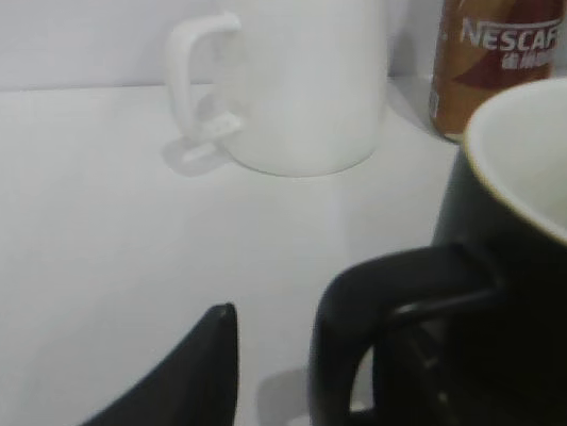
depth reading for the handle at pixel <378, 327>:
0.091 metres
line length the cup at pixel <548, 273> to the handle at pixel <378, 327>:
0.028 metres
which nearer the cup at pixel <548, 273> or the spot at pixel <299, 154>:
the cup at pixel <548, 273>
